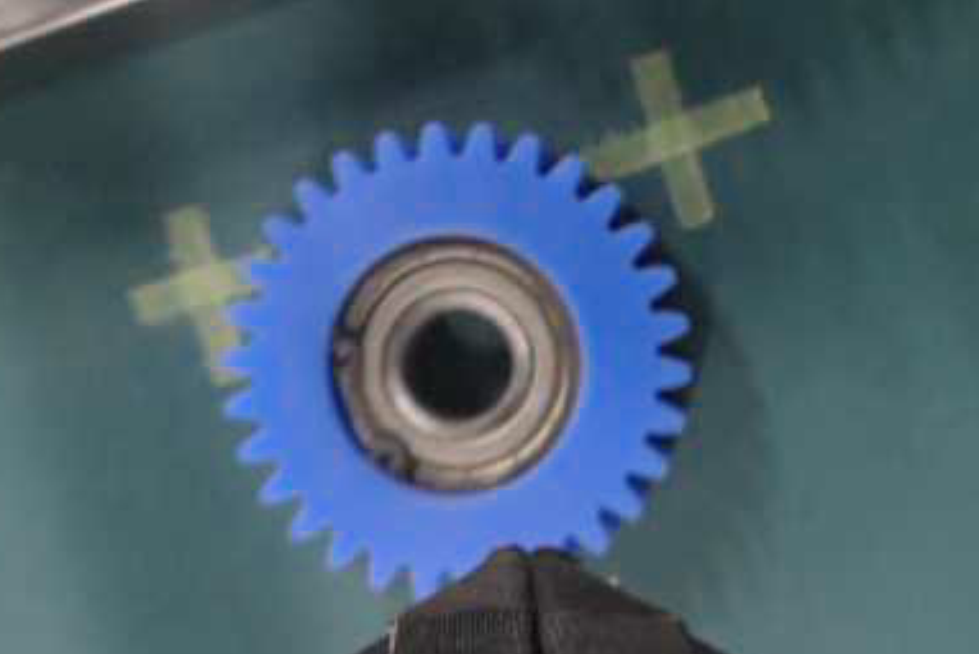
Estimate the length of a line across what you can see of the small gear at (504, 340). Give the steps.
Actual span: about 5.9 cm
Edge pixels: (225, 407), (659, 303)
Span in pixels = sqrt((659 - 225)^2 + (407 - 303)^2) = 446 px
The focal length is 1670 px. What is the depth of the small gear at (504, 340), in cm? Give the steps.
Distance from the camera = focal length * actual span / span in pixels = 1670 * 5.9 / 446 = 22.1 cm
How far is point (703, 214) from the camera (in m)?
0.23
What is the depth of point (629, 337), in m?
0.21
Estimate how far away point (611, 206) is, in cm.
21.2
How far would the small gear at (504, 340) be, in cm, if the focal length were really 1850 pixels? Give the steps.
Distance from the camera = focal length * actual span / span in pixels = 1850 * 5.9 / 446 = 24.5 cm
